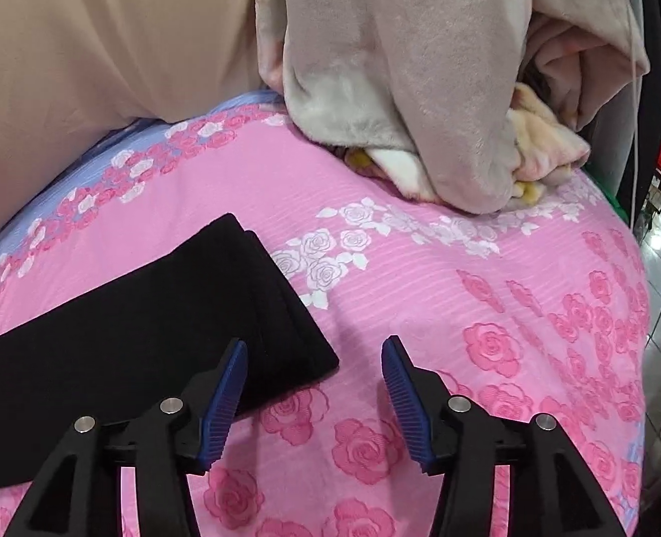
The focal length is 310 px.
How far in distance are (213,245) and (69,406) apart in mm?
155

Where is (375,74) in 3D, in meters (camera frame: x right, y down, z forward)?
(0.049, -0.199, 0.270)

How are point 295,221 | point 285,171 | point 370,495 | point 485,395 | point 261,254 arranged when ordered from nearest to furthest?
point 370,495 < point 485,395 < point 261,254 < point 295,221 < point 285,171

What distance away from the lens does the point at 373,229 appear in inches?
8.39

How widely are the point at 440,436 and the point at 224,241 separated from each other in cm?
16.5

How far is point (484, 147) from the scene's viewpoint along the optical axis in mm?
231

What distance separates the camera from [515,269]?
0.239 m

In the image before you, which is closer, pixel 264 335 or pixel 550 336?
pixel 264 335

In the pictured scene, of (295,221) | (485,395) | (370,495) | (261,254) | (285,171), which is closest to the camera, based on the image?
(370,495)

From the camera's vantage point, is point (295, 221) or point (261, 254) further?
point (295, 221)

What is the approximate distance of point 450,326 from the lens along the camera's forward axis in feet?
0.533

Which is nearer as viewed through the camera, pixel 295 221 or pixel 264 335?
pixel 264 335

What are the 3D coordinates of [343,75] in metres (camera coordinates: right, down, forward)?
(0.016, -0.202, 0.280)

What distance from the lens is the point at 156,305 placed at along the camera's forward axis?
0.570 feet

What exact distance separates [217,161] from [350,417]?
0.279 meters

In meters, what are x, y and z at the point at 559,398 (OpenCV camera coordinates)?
(0.124, 0.070, 0.122)

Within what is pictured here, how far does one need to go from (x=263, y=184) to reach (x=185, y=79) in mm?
253

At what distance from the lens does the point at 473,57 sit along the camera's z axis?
0.632 ft

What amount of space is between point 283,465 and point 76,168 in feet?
1.810

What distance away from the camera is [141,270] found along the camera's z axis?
0.194 metres

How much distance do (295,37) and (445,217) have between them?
0.821 feet

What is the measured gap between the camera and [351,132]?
289mm

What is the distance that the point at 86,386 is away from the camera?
0.472 ft
